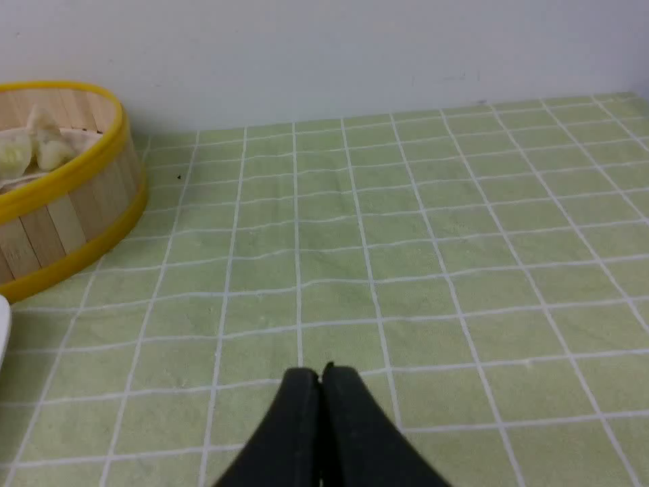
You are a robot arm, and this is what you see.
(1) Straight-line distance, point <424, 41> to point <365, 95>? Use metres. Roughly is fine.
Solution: 0.07 metres
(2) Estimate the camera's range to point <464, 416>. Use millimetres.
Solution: 289 millimetres
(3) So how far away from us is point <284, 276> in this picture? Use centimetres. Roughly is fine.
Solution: 39 centimetres
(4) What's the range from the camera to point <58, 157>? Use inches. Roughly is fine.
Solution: 20 inches
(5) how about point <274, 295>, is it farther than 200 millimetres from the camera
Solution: yes
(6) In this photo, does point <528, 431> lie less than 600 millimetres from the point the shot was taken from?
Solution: yes
